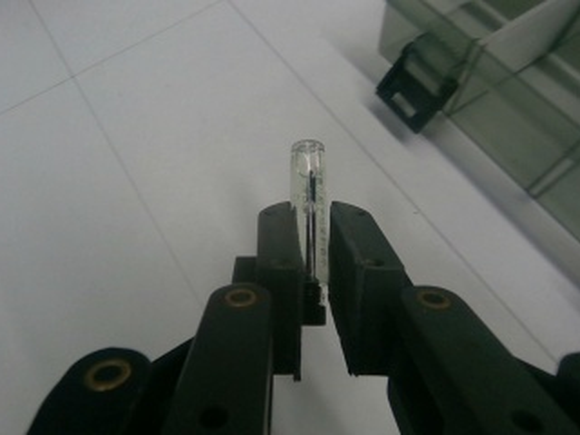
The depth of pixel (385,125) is 176mm.
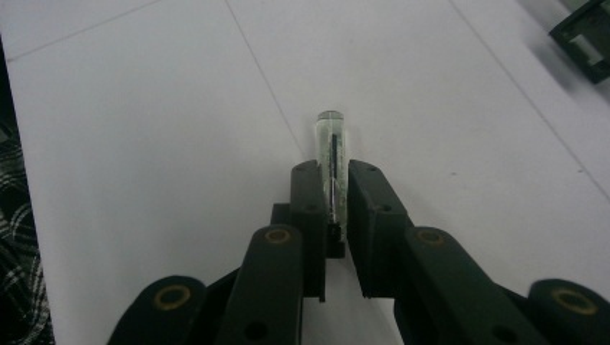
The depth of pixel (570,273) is 106mm.
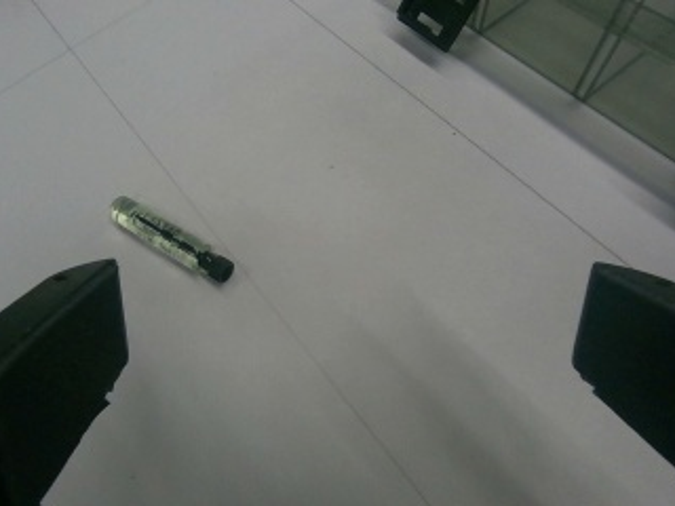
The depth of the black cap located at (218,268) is 146mm.
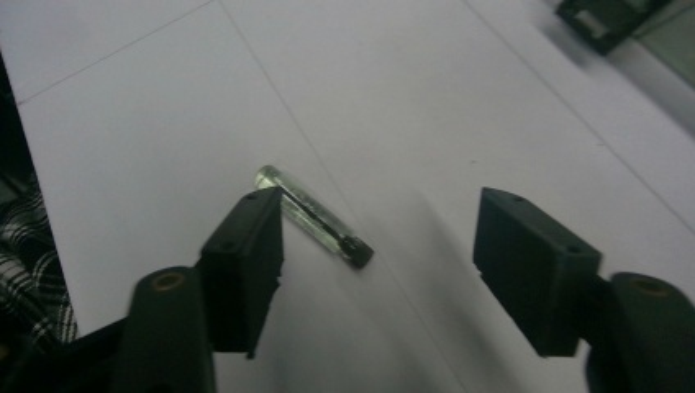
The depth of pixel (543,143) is 132mm.
